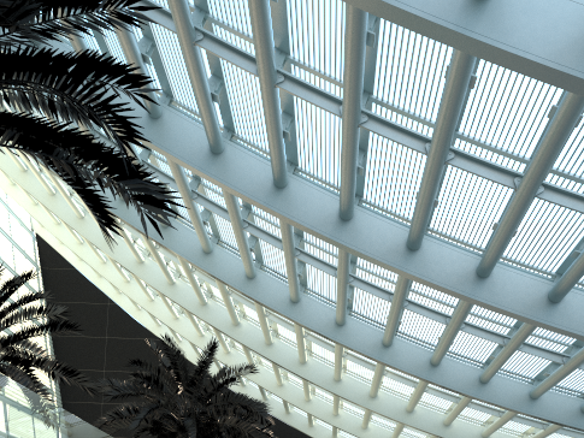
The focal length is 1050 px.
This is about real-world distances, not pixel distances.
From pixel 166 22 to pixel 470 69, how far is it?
12.5 feet

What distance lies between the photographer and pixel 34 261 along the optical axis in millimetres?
39065

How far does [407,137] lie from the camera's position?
440 inches

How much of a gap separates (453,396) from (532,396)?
11.5ft

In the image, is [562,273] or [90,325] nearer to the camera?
[562,273]

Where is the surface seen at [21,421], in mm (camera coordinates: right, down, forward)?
(-2327, 1692, 8832)

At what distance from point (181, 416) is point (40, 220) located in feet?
33.0

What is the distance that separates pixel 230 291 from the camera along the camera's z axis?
2328 centimetres

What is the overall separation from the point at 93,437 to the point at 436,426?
15.0 meters

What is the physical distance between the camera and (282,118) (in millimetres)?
12873

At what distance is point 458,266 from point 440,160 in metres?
3.10

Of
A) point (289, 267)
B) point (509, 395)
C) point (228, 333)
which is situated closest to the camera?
point (289, 267)

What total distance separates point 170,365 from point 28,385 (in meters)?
8.54

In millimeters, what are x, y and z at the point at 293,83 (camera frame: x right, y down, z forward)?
(5, -1332, 11406)

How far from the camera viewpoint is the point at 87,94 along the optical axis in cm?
821

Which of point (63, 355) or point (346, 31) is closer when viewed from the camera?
point (346, 31)

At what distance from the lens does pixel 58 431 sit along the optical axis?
10.0 meters

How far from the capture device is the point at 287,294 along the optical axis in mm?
19999

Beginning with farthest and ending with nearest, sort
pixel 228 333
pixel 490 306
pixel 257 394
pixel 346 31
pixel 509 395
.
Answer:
1. pixel 257 394
2. pixel 228 333
3. pixel 509 395
4. pixel 490 306
5. pixel 346 31

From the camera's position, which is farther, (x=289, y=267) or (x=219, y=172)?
(x=289, y=267)

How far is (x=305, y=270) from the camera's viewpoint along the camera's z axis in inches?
749

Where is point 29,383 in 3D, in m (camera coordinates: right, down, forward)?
(-4.81, 2.92, 19.01)

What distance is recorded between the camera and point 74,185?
9854 mm
